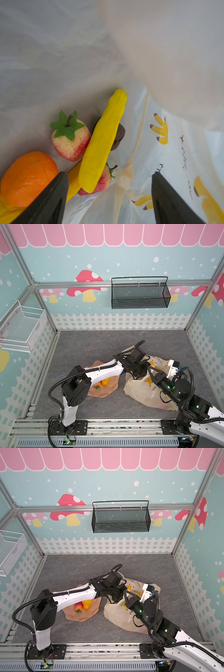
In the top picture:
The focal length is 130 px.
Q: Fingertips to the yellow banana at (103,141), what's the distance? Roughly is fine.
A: 3 inches, roughly.
